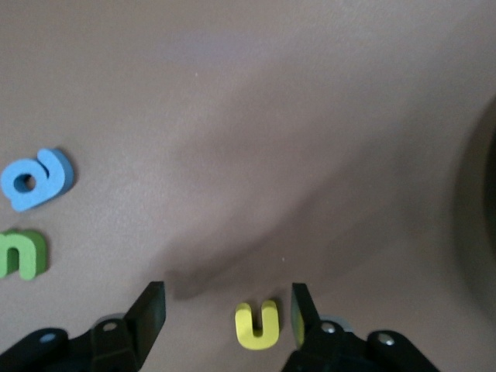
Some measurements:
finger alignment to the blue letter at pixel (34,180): Left by 105 millimeters; up by 63 millimeters.
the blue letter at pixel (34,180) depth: 160 millimeters.
